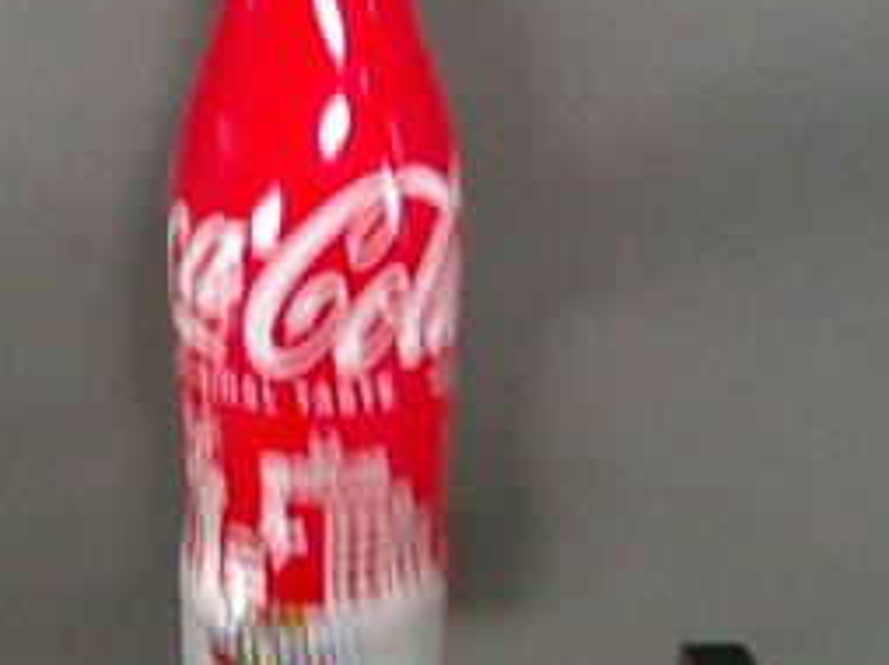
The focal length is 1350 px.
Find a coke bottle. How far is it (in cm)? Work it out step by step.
Position in the image: (313, 260)
Edge pixels: (169, 257), (460, 257)
Apparent span = 460 - 169 = 291 px
Physical span ~ 4.8 cm
Depth = focal length * physical span / apparent span = 1350 * 4.8 / 291 = 22.3 cm
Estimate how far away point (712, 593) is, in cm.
29.1
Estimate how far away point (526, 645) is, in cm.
29.3
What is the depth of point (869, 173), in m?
0.267
